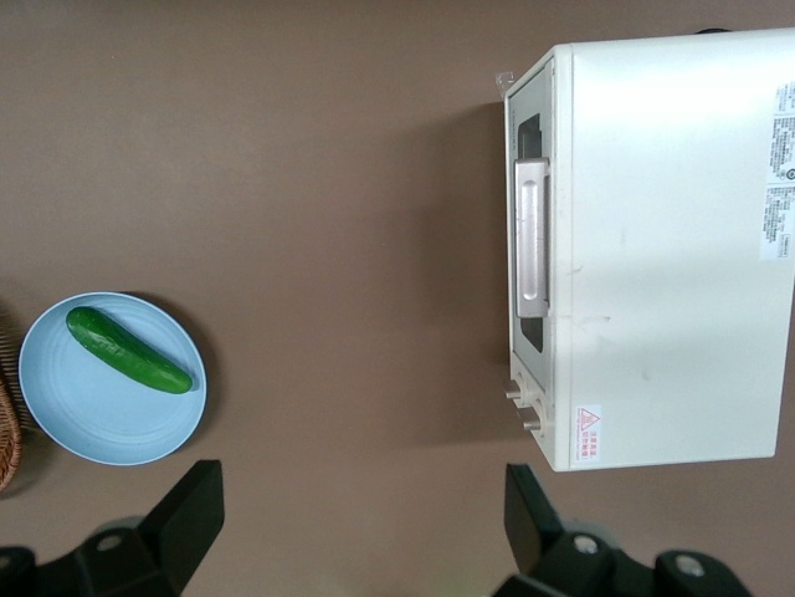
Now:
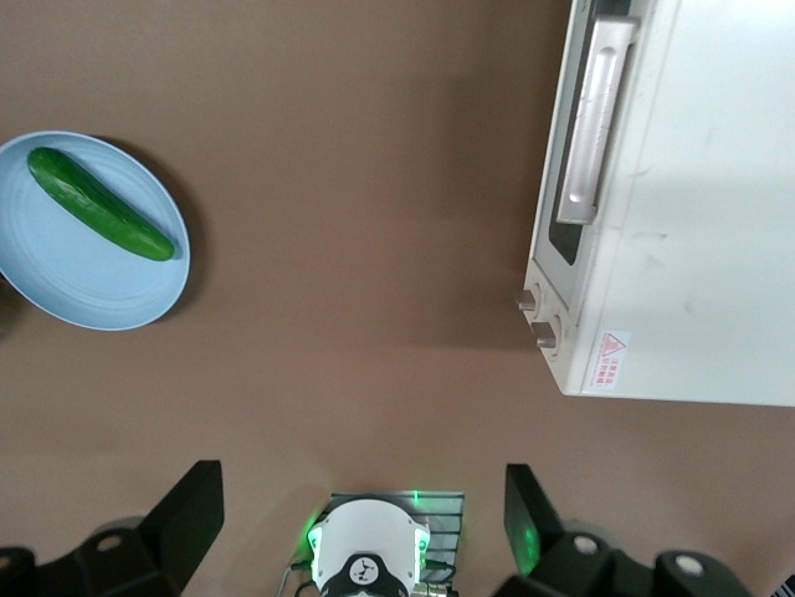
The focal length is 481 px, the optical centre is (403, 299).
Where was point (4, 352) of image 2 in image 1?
[31, 500]
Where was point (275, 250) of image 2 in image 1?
[282, 372]
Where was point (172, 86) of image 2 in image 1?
[187, 244]
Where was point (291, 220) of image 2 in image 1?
[294, 343]
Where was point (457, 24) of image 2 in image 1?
[417, 168]
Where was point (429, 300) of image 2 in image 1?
[427, 401]
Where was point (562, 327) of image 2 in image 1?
[543, 409]
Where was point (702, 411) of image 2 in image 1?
[709, 477]
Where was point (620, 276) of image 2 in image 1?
[579, 357]
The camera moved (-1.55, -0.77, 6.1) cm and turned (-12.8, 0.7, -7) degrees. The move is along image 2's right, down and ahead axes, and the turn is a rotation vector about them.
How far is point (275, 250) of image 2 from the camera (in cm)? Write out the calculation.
In image 1: (282, 372)
Lens distortion: small
Corrected for the turn = (282, 372) rotated by (12.8, -0.7, 7) degrees = (275, 249)
Shift in y = 249 − 250 = -1 px, too small to triangulate
Depth ≈ 55.7 cm
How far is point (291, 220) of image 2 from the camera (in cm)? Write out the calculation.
In image 1: (294, 343)
Lens distortion: small
Corrected for the turn = (294, 343) rotated by (12.8, -0.7, 7) degrees = (289, 221)
Shift in x = 289 − 291 = -2 px, too small to triangulate
Depth ≈ 54.2 cm
